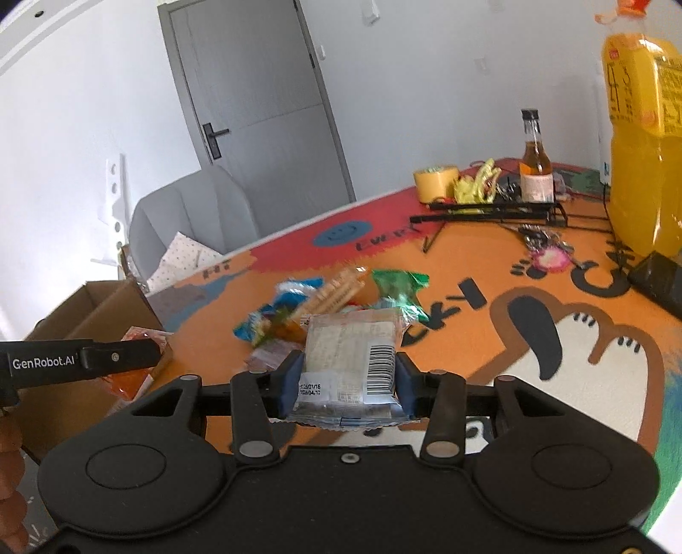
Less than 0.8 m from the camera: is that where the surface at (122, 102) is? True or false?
false
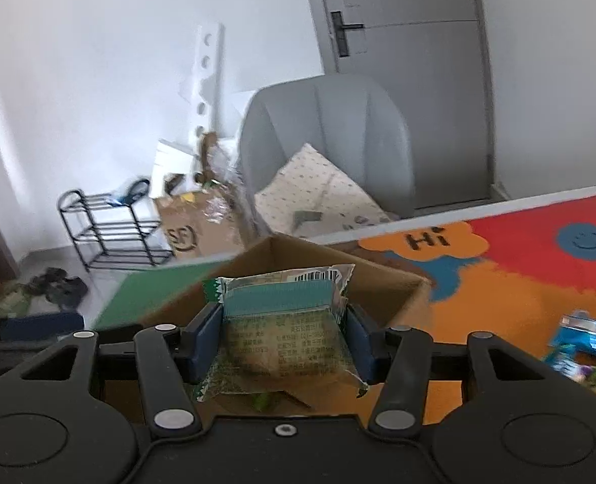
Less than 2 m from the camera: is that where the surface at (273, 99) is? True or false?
true
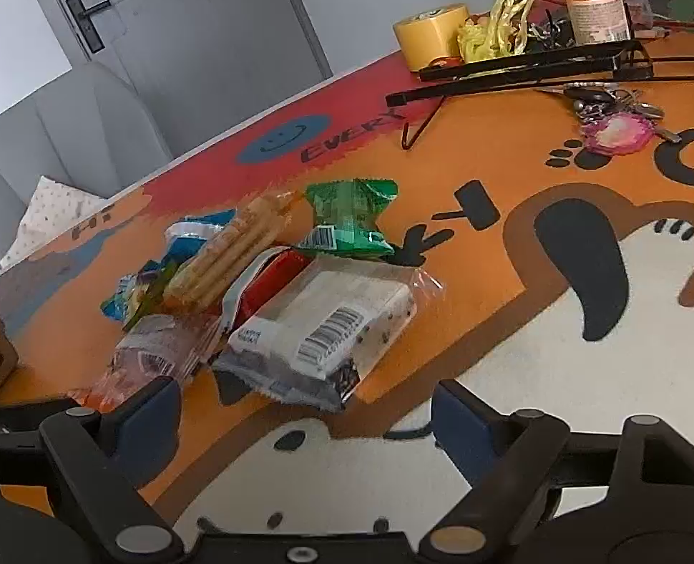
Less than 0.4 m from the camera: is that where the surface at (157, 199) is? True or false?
false
